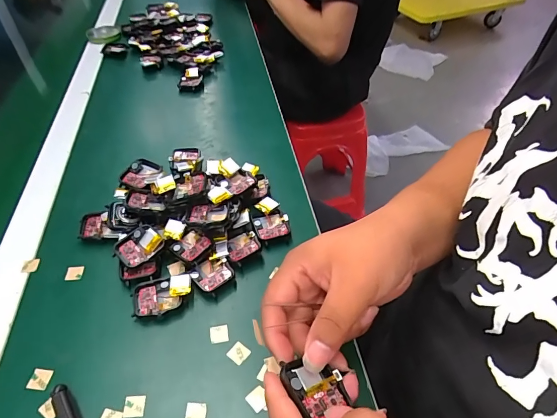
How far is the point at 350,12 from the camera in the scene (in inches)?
30.96

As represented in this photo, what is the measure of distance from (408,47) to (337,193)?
4.471 feet

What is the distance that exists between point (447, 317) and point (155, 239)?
0.267m

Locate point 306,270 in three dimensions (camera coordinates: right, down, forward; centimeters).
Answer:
(2.0, 4.4, 26.8)

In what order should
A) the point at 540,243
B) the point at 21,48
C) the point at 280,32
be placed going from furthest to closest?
the point at 21,48, the point at 280,32, the point at 540,243

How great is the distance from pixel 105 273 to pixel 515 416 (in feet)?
1.148

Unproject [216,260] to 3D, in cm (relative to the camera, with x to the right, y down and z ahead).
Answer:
(-6.2, 5.2, 36.8)

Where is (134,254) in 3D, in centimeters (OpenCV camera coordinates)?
(-14.0, 4.5, 35.8)

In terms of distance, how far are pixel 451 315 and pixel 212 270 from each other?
0.212m

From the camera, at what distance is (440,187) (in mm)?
334

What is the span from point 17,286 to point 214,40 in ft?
1.916

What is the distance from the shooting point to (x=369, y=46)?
95.8 cm

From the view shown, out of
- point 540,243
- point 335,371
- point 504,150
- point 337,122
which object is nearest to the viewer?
point 540,243

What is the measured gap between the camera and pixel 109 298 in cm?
35.1

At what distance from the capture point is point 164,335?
1.066 ft

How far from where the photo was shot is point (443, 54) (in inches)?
93.32

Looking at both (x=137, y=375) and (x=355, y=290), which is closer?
(x=355, y=290)

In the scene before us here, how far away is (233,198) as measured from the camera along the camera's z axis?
0.406 meters

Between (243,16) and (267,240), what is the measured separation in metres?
0.681

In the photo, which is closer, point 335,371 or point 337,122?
point 335,371

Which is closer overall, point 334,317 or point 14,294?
point 334,317

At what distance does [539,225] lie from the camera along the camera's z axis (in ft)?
0.708

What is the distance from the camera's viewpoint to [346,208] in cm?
131.9
